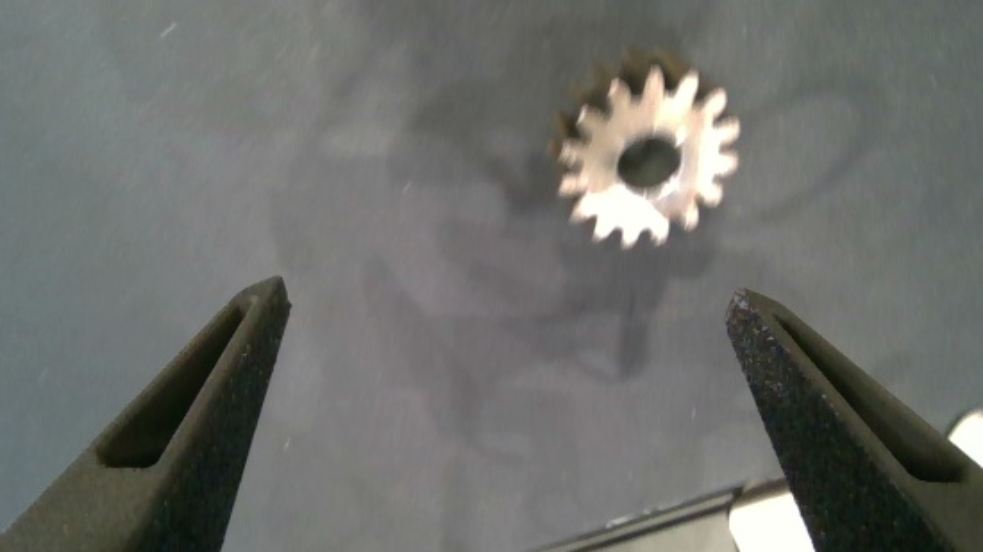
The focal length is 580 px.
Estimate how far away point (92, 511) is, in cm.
6.8
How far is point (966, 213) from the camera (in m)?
0.172
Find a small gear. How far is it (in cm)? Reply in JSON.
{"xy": [651, 106], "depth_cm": 12.8}
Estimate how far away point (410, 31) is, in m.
0.141
